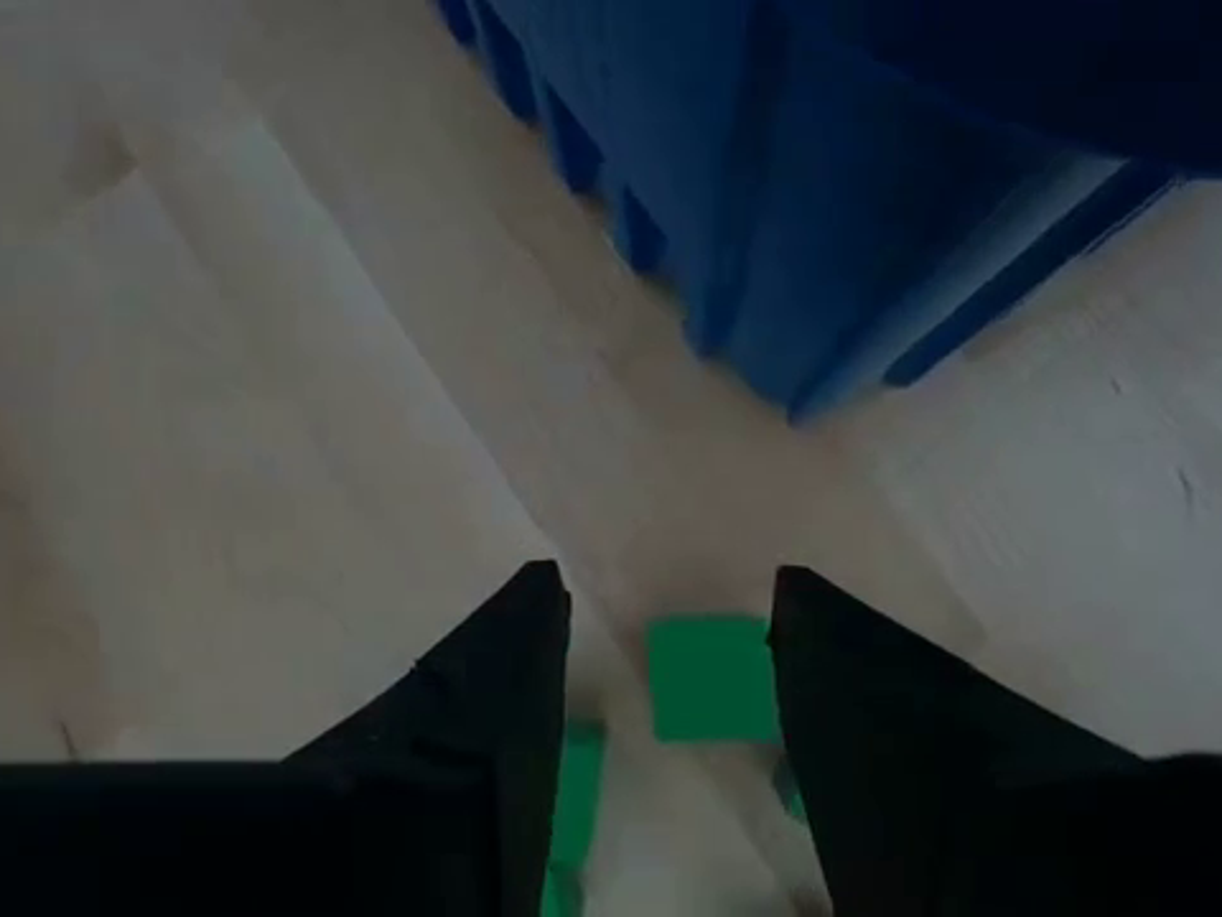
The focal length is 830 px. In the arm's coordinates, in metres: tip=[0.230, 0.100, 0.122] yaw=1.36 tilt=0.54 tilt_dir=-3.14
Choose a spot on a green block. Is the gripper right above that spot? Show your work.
Green block: at (709, 648)
Where the gripper would land: (689, 603)
Error right in the image ≈ 0.004 m
Error up in the image ≈ -0.011 m
Image right, in the arm's axes = (cos(yaw), sin(yaw)) = (cos(1.36), sin(1.36)) = (0.209, 0.978)
Image up, in the arm's axes = (-sin(yaw), cos(yaw)) = (-0.978, 0.209)
Move = error right × image right + error up × image up = 0.004 × (0.209, 0.978) + (-0.011) × (-0.978, 0.209) = (0.012, 0.002) m
Goal = tip + move = (0.230, 0.100) + (0.012, 0.002) = (0.242, 0.102) m
Length of the move = √(0.012² + 0.002²) = 0.012 m
Lined up (within 0.02 m)? 0.012 < 0.02, so yes
